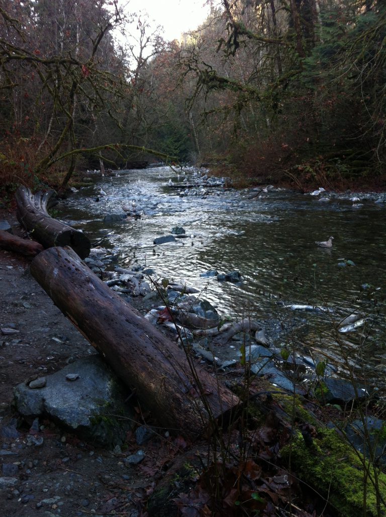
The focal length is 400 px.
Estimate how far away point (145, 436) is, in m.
2.361
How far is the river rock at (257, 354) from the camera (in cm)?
347.7
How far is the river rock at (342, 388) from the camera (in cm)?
283.2
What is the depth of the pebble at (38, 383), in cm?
248.8
